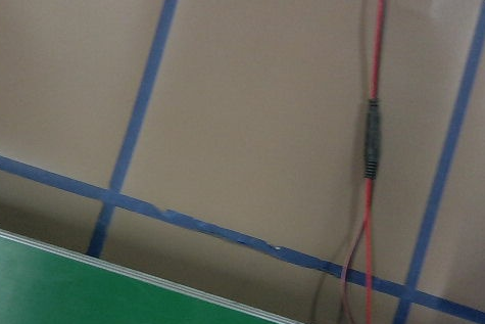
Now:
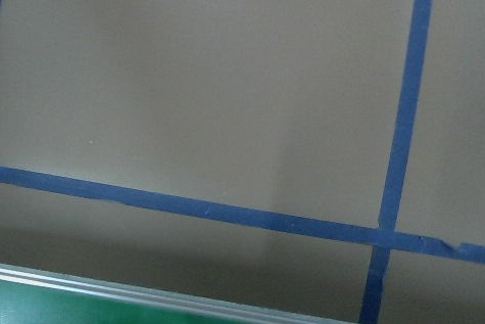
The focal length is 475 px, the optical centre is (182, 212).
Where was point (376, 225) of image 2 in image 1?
[106, 186]
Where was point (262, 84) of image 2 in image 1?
[38, 69]
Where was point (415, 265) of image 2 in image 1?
[131, 220]
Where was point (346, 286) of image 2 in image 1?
[79, 229]
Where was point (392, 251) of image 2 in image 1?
[115, 208]
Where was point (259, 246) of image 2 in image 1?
[18, 190]
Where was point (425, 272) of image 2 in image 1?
[137, 226]
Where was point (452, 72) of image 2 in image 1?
[176, 84]
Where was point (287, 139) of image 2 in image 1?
[50, 113]
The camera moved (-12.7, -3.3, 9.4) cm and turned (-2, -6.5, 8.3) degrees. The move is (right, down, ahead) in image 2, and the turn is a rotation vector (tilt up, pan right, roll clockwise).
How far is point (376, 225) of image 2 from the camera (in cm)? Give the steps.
In image 1: (106, 186)
Lens distortion: small
Corrected for the turn = (106, 186) rotated by (2, 6.5, -8.3) degrees = (156, 177)
Disparity in x = 156 - 376 = -220 px
Pixels from centre = 156 - 182 = -26 px
Depth = (focal length * move right - pixels from centre * move ahead) / disparity = (475 * (-12.7) - (-26) * 9.4) / (-220) = (-6032.5 - (-244.4)) / (-220) = -5788.1 / (-220) = 26.3 cm
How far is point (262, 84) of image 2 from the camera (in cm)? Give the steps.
In image 1: (38, 69)
Lens distortion: small
Corrected for the turn = (38, 69) rotated by (2, 6.5, -8.3) degrees = (74, 73)
Disparity in x = 74 - 262 = -188 px
Pixels from centre = 74 - 182 = -108 px
Depth = (focal length * move right - pixels from centre * move ahead) / disparity = (475 * (-12.7) - (-108) * 9.4) / (-188) = (-6032.5 - (-1015.2)) / (-188) = -5017.3 / (-188) = 26.7 cm
